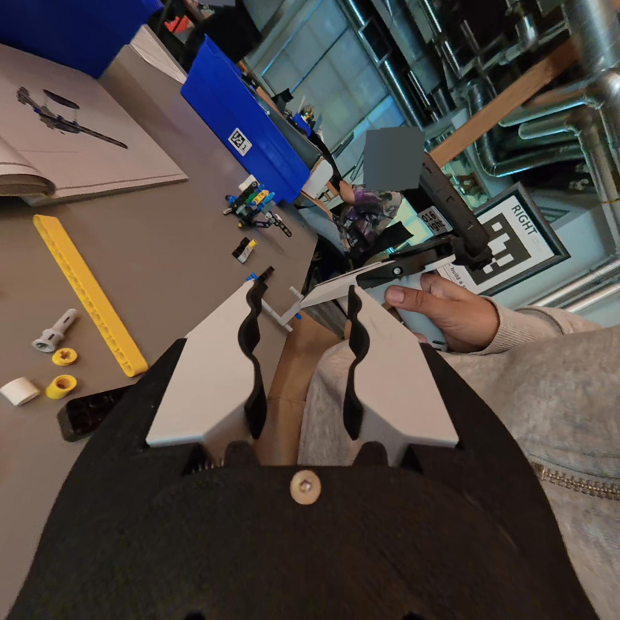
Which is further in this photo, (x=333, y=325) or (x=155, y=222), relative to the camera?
(x=333, y=325)

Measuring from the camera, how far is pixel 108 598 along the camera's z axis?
3.8 cm

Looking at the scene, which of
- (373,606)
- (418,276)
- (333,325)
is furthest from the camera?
(333,325)

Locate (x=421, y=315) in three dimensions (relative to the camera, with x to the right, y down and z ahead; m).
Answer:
(0.115, 0.005, 0.268)

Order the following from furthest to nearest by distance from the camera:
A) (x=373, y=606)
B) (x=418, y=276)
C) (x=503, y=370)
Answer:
(x=418, y=276) > (x=503, y=370) > (x=373, y=606)

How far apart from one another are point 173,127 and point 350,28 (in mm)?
6604

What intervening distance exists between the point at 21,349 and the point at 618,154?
318.6 cm

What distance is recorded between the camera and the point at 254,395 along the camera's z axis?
0.238ft

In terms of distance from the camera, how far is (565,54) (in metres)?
2.131

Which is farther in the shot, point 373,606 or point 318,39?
point 318,39

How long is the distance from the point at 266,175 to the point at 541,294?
10.632ft

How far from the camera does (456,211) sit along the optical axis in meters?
0.241

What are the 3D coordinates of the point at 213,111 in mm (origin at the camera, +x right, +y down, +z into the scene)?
(-186, -384, 503)

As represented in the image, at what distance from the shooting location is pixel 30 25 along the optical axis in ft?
0.666

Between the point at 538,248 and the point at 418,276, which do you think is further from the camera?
the point at 538,248

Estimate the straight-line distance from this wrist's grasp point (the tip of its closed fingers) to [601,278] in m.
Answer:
3.529

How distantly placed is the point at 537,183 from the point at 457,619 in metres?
4.623

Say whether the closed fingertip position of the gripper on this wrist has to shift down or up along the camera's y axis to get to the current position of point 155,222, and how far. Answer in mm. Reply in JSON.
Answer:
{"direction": "up", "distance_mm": 61}

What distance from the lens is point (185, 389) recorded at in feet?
0.243

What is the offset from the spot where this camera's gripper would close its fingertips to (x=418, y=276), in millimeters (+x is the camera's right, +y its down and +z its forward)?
(112, -20, 114)

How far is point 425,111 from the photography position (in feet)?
15.764

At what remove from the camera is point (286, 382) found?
0.249m

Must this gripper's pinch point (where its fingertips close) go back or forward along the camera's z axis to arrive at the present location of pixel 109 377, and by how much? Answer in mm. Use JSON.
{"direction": "back", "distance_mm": 23}

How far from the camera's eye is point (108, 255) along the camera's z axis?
169 mm

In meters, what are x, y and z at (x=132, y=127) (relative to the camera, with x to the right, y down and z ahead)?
(-0.190, -0.195, 0.279)

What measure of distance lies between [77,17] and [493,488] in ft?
1.317

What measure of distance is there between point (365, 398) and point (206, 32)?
8.950 ft
